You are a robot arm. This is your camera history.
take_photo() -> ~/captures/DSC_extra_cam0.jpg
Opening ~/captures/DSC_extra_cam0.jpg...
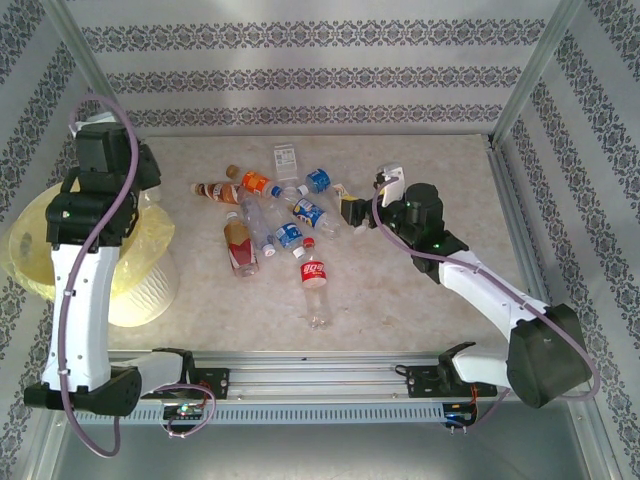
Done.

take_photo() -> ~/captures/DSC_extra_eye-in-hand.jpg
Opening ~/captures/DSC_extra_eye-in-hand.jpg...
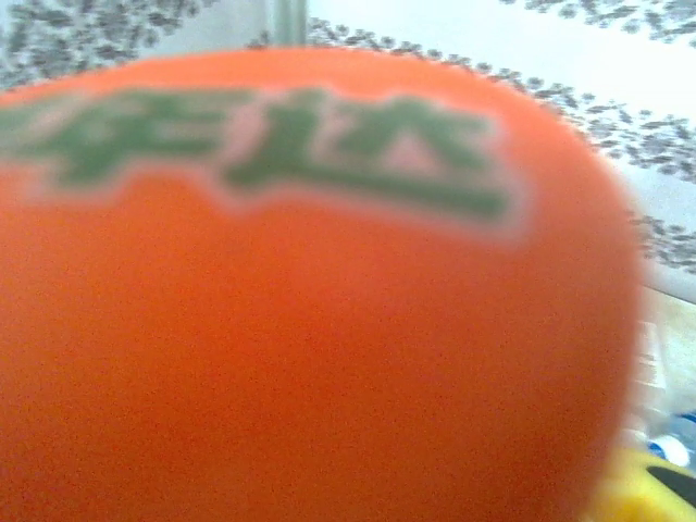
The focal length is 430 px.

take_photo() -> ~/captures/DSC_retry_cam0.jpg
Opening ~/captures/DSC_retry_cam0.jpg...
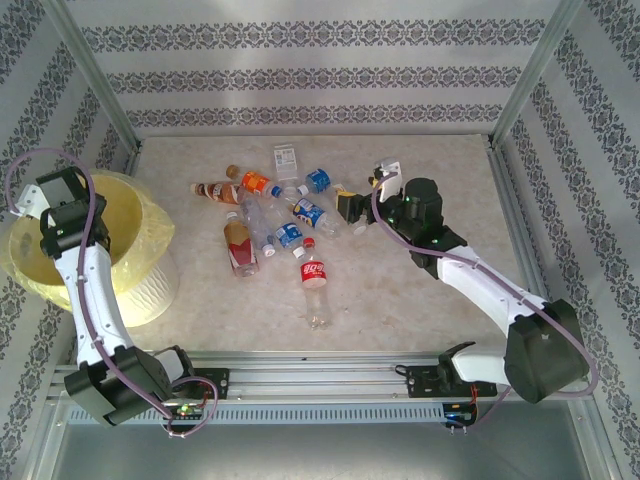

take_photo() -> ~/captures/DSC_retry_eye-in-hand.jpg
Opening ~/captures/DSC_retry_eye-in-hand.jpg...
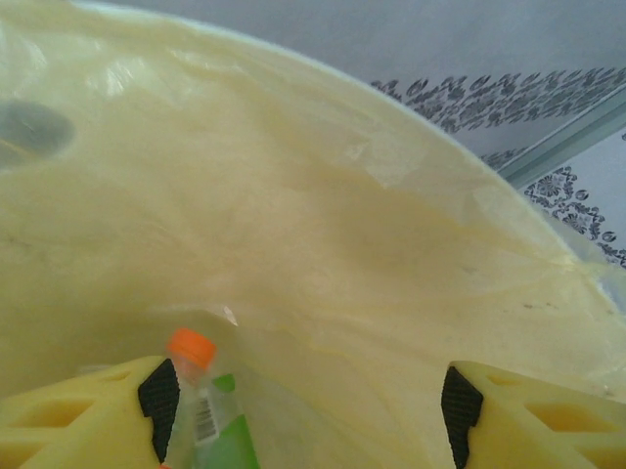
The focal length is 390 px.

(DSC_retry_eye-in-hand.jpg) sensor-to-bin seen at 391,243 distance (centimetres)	15
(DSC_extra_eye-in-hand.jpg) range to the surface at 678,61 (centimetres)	41
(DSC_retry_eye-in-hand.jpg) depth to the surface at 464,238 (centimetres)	13
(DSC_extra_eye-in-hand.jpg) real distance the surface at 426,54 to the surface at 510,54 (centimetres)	10
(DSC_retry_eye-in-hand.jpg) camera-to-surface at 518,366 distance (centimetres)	14
